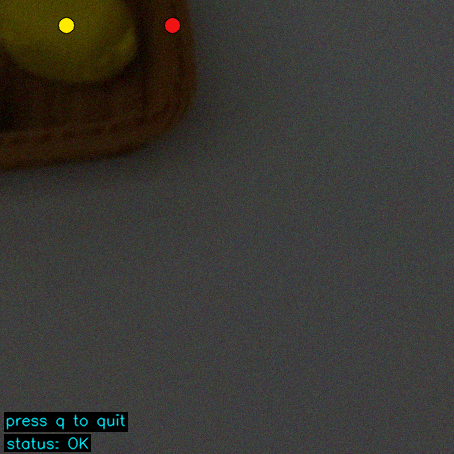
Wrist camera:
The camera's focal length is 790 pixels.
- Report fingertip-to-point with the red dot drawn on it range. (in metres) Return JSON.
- {"estimate_m": 0.342}
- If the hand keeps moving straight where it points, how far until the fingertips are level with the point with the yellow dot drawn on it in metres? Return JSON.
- {"estimate_m": 0.336}
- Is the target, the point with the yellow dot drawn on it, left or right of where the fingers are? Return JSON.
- {"estimate": "left"}
